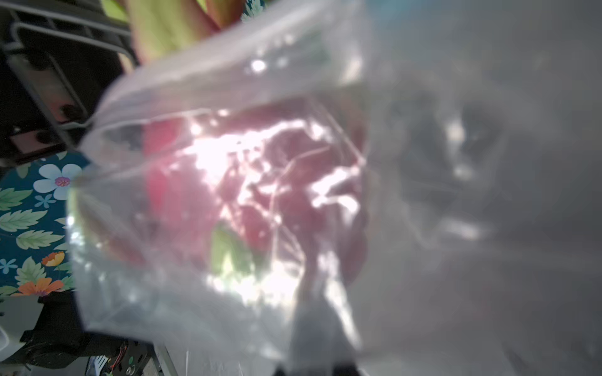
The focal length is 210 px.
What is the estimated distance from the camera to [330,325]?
0.17m

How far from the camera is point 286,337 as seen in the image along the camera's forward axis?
6.9cm

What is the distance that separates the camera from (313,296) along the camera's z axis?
0.18m

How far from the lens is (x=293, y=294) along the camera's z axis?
18.3 centimetres
